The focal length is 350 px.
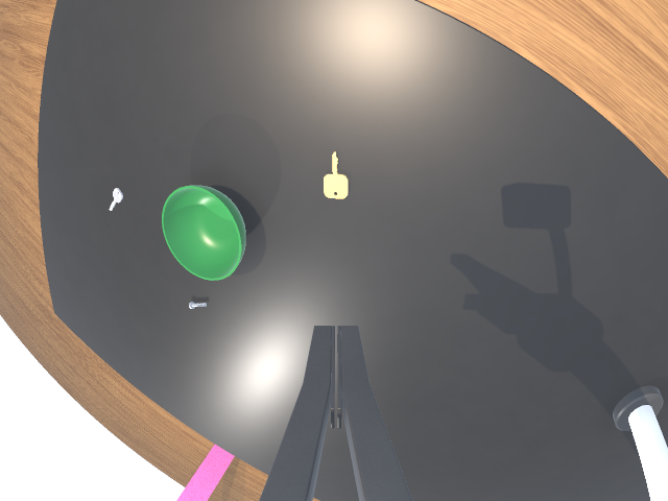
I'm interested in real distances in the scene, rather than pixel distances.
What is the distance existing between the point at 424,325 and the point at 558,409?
27.1 centimetres

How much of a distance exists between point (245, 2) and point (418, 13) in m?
0.19

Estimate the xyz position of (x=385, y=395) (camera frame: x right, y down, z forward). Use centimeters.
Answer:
(7.8, 21.8, 48.8)

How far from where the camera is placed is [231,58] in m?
0.34

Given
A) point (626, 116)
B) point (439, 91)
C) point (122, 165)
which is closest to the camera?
point (439, 91)

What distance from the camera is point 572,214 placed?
0.30m

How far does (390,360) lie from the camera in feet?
1.49

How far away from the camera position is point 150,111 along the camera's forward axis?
15.88 inches

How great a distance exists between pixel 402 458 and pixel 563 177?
1.761 ft

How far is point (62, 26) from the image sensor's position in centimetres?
38.4

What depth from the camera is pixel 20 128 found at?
64.03 inches

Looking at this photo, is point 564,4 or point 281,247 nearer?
point 281,247

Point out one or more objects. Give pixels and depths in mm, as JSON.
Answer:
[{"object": "bowl", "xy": [204, 231], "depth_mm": 452}, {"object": "bolt", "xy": [194, 305], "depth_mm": 519}, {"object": "key", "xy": [335, 182], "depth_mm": 369}]

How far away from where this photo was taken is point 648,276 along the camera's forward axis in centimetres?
29.3

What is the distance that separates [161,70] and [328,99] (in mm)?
238

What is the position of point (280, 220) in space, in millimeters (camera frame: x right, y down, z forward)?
(-65, -36, 414)

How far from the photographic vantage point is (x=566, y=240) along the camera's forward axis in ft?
1.04
